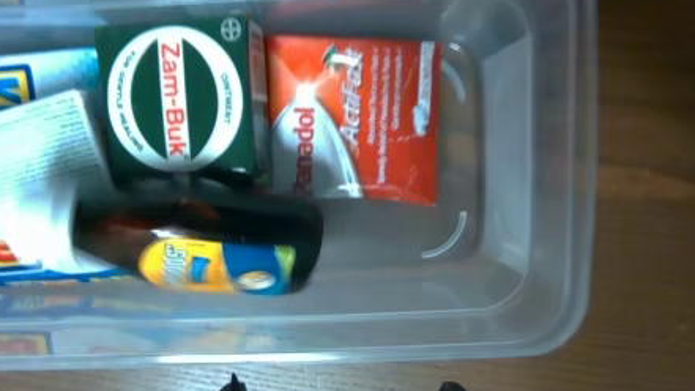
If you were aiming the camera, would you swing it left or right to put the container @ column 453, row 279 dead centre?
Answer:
Right.
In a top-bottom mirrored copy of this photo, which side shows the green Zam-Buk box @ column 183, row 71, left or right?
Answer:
Left.
